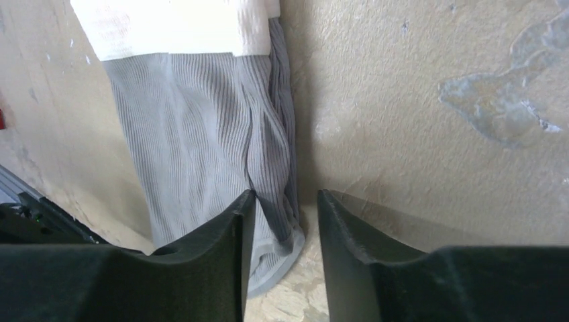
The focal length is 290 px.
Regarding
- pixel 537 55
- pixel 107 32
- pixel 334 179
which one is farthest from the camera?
pixel 107 32

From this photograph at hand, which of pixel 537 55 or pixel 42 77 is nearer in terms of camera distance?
pixel 537 55

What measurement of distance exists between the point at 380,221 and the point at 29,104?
410 mm

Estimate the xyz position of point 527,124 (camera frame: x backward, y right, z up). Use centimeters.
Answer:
(-9.5, 7.9, 1.4)

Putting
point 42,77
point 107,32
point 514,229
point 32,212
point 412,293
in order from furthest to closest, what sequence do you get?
1. point 32,212
2. point 42,77
3. point 107,32
4. point 514,229
5. point 412,293

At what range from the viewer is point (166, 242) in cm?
24.7

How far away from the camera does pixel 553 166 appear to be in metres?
0.10

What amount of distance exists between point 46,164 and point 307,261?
40.0cm

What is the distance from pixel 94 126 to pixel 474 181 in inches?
11.69

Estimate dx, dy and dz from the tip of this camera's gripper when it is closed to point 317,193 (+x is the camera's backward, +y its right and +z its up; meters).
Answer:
(-0.005, 0.016, 0.001)

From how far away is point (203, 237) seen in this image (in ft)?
0.28

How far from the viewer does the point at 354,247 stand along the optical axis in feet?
0.25

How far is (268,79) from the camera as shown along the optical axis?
0.426 ft

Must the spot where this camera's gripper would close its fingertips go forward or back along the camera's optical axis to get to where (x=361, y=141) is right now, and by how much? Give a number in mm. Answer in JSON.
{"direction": "back", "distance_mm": 20}

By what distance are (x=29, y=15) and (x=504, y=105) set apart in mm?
354

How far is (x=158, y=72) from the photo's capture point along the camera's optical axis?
0.17m

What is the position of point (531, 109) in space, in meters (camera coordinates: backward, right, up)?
(-0.093, 0.078, 0.018)

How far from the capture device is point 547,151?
0.313 ft

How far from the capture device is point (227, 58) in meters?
0.14

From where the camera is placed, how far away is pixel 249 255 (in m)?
0.12

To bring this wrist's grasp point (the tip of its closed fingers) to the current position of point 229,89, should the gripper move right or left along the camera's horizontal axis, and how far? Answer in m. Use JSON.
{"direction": "left", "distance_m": 0.028}

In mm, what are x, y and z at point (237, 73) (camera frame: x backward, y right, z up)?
(-138, -25, 44)

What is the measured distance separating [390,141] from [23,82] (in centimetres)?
39.5

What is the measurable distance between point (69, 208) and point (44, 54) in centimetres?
23.2

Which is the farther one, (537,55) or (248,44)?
(248,44)

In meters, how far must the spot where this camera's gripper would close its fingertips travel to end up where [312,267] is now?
0.06

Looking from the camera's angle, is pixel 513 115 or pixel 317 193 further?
pixel 317 193
